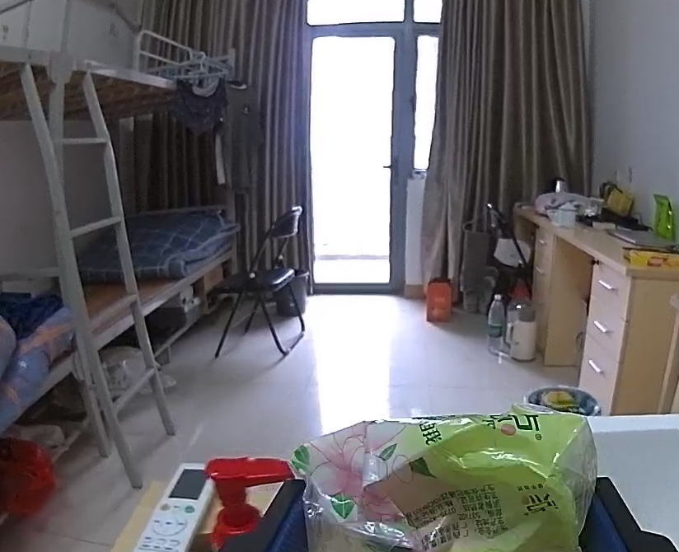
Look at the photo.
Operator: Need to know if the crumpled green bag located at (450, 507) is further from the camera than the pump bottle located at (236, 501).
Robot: No.
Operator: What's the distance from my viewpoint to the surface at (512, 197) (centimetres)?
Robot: About 342.6 centimetres.
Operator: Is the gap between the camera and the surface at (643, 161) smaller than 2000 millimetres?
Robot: No.
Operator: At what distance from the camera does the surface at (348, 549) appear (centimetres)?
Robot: About 9.9 centimetres.
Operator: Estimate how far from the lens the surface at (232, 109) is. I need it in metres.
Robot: About 3.208 metres.
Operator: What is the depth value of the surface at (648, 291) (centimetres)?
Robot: About 143.5 centimetres.
